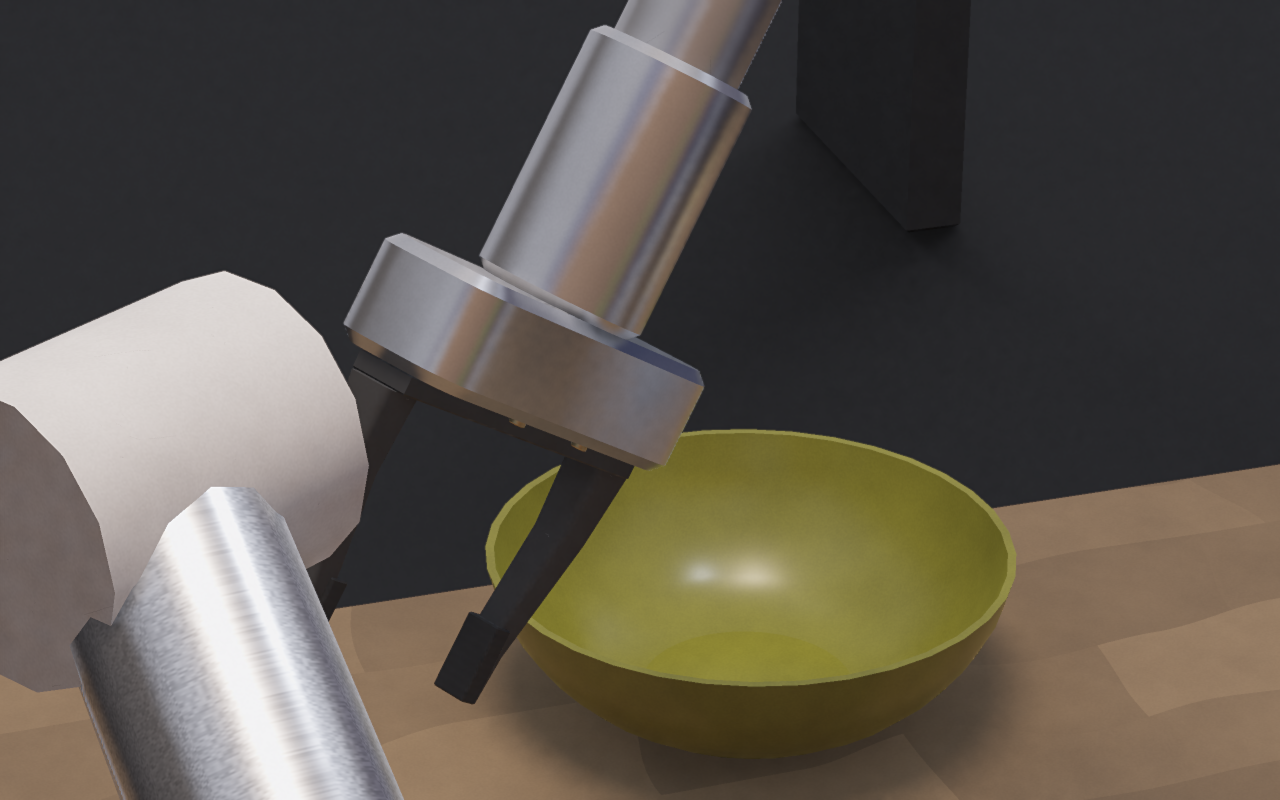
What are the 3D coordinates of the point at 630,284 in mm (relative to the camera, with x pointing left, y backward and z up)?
(3, -1132, 33)

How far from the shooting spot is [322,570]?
3.641 ft

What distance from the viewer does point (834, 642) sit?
1471 mm

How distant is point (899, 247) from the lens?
12.094 ft

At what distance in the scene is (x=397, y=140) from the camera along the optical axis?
390.4 centimetres

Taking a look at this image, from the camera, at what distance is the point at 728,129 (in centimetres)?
113.6

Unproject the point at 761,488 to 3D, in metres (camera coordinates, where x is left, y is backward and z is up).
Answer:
(-0.046, -1.505, -0.034)

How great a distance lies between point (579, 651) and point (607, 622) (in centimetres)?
11.5

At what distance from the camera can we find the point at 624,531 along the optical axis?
58.71 inches

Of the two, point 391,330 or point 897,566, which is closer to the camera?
point 391,330

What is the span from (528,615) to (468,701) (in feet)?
0.105

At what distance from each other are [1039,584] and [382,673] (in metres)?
0.258

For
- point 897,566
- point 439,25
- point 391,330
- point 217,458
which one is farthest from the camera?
point 439,25

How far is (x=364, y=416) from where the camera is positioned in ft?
3.602

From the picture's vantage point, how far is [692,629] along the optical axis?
1.479m

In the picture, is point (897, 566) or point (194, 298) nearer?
point (194, 298)

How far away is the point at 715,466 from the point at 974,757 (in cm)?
16.6
